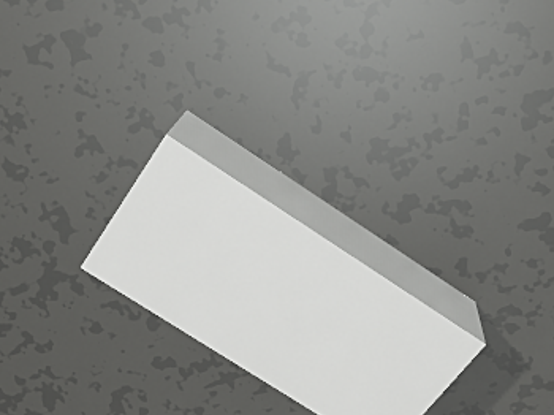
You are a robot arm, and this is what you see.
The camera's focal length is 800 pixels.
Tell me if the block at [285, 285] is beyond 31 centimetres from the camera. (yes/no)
No
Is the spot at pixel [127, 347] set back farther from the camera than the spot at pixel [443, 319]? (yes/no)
Yes
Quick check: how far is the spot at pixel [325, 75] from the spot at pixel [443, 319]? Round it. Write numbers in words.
Four centimetres
